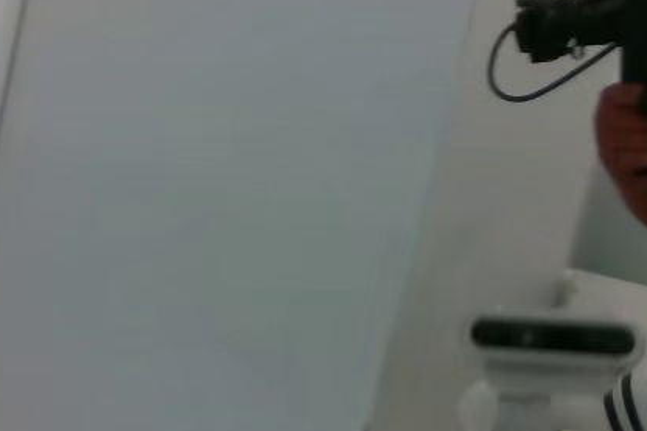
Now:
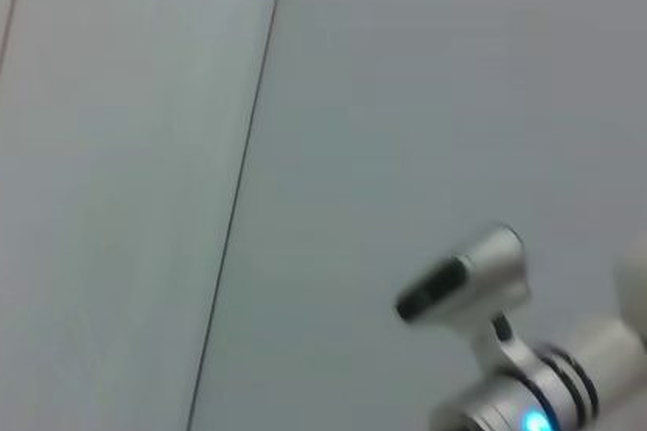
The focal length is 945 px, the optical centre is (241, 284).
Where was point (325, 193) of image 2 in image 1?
[117, 60]
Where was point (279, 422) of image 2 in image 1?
[60, 303]
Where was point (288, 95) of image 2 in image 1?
out of view
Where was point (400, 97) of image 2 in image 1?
out of view
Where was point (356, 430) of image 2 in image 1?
[141, 313]
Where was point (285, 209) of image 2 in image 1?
[72, 74]
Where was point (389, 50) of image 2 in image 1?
out of view
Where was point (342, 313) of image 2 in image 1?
[131, 192]
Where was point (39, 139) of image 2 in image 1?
out of view
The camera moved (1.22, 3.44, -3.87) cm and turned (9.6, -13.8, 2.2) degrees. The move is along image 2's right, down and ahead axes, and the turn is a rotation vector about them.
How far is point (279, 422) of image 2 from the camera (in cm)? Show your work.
In image 1: (60, 303)
Lens distortion: small
With the camera's turn undone = (60, 303) rotated by (-9.6, 13.8, -2.2) degrees = (293, 465)
Disparity in y = 465 - 422 = 43 px
Pixels from centre = 465 - 284 = 181 px
Depth = (focal length × move down - pixels from centre × move ahead) / disparity = (945 × 3.44 - 181 × (-3.87)) / 43 = (3250.8 - (-700.47)) / 43 = 3951.27 / 43 = 91.9 cm
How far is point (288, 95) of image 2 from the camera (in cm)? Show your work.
In image 1: out of view, so can't triangulate
Depth ≈ 97.1 cm
